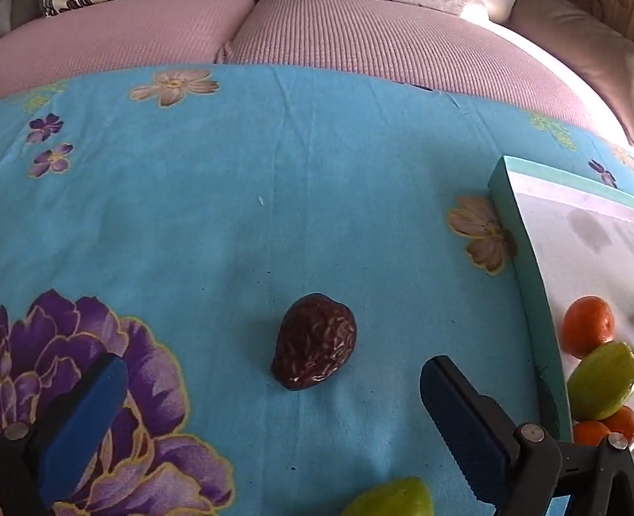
- larger camera distance pixel [222, 315] or pixel [454, 74]: pixel [454, 74]
- pixel [485, 307] z-depth: 19.6 centimetres
- extra depth of pixel [53, 49] over pixel [178, 88]: 8.7 centimetres
- foreground pick, pixel [240, 41] vs pixel [95, 257]: pixel [95, 257]
- point-to-point distance pixel [240, 41]–pixel [178, 88]: 21.2 centimetres
